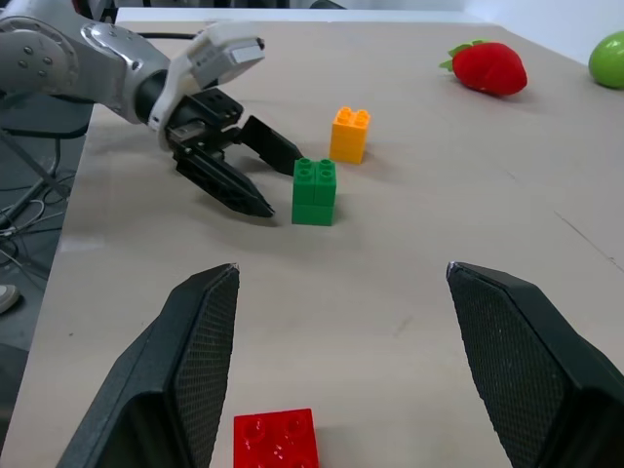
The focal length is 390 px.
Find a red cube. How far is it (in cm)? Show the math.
Pixel: (269, 439)
Edge pixels: (234, 438), (315, 438)
Apparent size = 315 - 234 = 81 px
Physical size ≈ 3.1 cm
Depth = focal length · physical size / apparent size = 390 · 3.1 / 81 = 14.9 cm
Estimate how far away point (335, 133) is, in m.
0.35
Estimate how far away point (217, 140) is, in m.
0.31
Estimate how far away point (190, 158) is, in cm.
28.4
